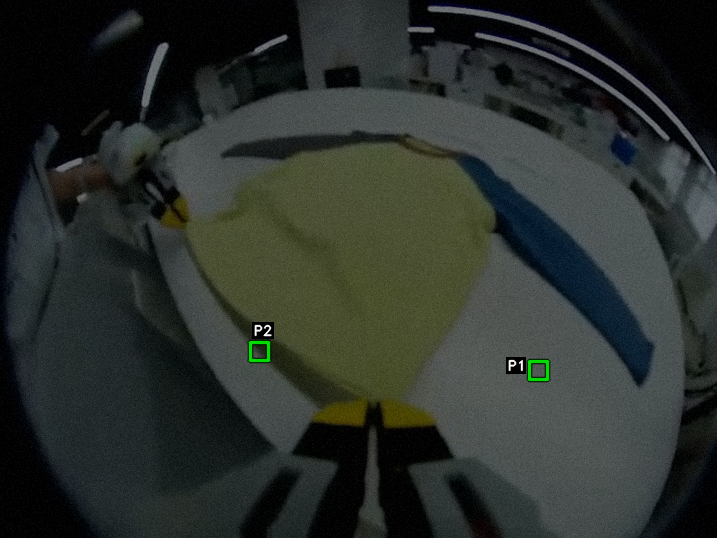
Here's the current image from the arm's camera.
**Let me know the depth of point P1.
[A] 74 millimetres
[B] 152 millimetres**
[B] 152 millimetres

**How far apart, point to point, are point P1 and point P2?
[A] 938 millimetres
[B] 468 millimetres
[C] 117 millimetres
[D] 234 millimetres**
[D] 234 millimetres

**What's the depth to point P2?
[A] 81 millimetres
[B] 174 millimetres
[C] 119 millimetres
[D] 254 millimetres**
[B] 174 millimetres

